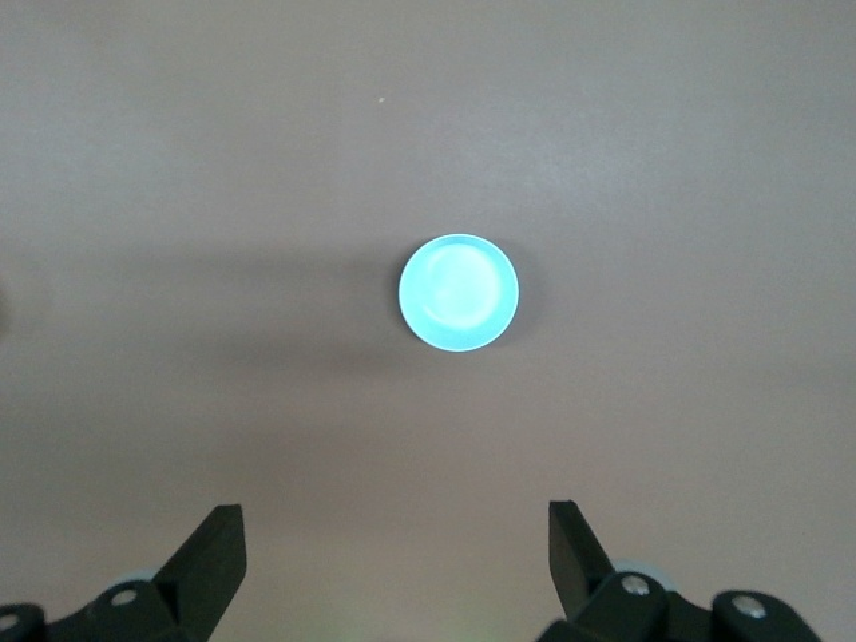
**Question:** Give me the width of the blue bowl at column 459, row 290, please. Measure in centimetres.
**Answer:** 12.3 centimetres

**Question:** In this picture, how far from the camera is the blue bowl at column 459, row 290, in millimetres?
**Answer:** 560 millimetres

